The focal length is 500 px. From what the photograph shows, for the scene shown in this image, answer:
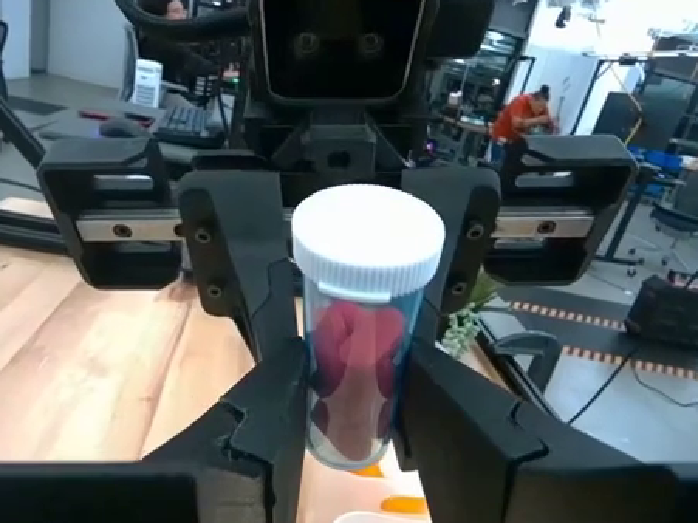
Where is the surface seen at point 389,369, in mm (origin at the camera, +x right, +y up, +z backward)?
(7, -20, -94)

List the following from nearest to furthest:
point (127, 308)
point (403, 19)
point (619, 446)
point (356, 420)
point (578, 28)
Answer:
point (356, 420) < point (403, 19) < point (127, 308) < point (619, 446) < point (578, 28)

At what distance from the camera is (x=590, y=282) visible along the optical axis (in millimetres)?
3960

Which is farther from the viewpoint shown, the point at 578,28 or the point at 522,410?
the point at 578,28

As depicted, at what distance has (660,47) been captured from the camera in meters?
4.872

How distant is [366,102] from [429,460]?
0.383 feet

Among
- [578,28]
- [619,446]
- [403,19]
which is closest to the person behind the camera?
[403,19]

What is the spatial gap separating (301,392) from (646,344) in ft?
11.580

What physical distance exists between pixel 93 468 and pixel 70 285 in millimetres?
612

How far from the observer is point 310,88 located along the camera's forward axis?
0.162 metres

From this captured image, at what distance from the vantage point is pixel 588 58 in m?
4.987

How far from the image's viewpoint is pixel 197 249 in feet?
0.500

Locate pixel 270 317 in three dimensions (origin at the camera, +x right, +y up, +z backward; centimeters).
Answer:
(-2.0, -1.4, -12.6)

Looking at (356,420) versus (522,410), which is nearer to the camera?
(522,410)

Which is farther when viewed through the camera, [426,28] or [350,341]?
[426,28]

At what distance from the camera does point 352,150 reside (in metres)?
0.160

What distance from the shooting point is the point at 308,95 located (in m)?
0.163

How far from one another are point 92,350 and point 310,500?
0.257m

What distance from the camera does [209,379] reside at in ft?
1.556

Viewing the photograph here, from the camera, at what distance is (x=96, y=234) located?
0.554ft

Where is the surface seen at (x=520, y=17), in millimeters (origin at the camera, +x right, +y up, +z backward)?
(1697, 2423, -5156)

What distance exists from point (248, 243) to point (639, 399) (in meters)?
2.800

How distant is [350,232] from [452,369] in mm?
30
